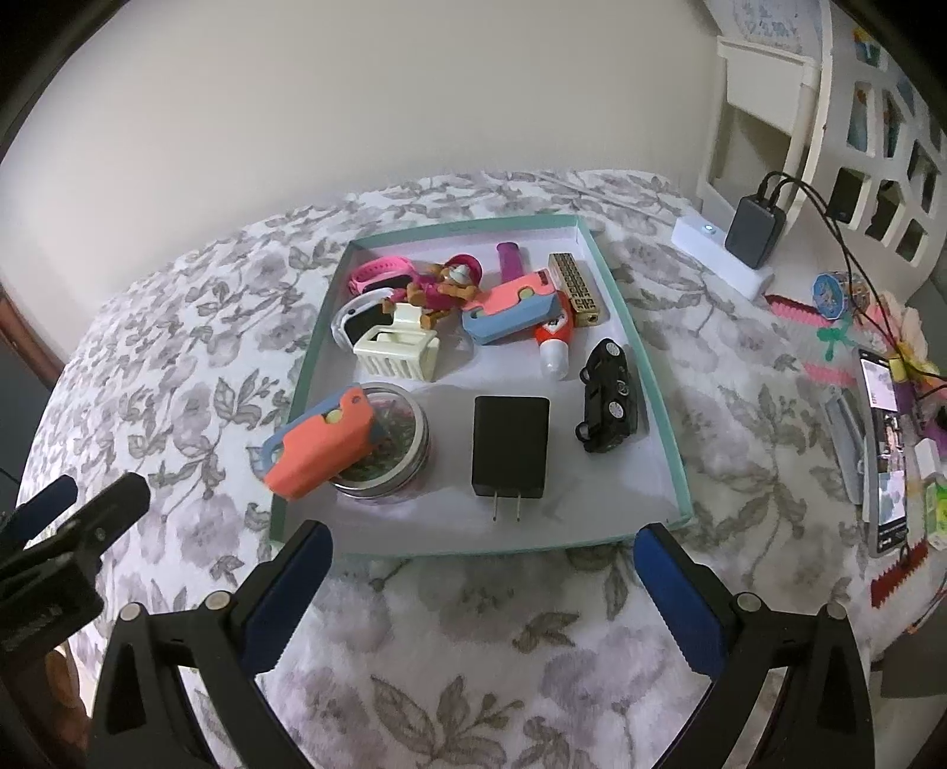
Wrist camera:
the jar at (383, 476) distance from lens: 0.188 m.
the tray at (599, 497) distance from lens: 0.200 m.
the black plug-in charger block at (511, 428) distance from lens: 0.196 m.
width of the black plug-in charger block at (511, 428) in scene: 0.039 m.
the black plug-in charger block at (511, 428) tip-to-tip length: 0.055 m.
